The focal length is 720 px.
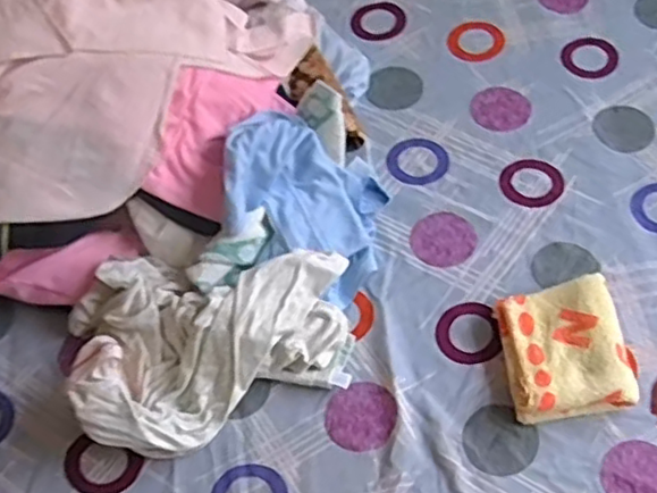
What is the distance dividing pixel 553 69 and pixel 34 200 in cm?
77.8

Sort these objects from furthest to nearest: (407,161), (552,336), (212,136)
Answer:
(407,161) > (212,136) > (552,336)

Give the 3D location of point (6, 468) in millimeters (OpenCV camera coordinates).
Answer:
(-394, 276, 924)

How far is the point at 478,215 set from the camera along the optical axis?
40.81 inches

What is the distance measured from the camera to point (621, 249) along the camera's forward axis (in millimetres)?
977

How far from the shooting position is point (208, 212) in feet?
3.28

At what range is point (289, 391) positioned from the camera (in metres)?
0.92

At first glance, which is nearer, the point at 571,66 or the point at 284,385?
the point at 284,385

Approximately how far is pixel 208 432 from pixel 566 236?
55.2cm

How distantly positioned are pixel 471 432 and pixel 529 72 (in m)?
0.60

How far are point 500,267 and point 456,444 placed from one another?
260 millimetres

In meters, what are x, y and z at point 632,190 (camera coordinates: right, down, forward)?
(0.448, -0.084, 1.024)

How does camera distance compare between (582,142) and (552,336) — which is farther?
(582,142)

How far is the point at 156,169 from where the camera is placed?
0.96m

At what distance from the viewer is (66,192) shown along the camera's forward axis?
3.077ft

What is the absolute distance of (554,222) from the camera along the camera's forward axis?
100.9 cm

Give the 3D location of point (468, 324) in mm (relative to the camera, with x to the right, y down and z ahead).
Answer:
(187, 104, 943)

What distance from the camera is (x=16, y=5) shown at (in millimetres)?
894

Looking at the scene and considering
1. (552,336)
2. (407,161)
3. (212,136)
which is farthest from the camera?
(407,161)

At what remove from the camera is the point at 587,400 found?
2.717 ft

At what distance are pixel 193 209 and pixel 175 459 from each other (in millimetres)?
324

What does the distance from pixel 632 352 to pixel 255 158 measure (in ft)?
1.82

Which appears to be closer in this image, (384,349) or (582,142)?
(384,349)
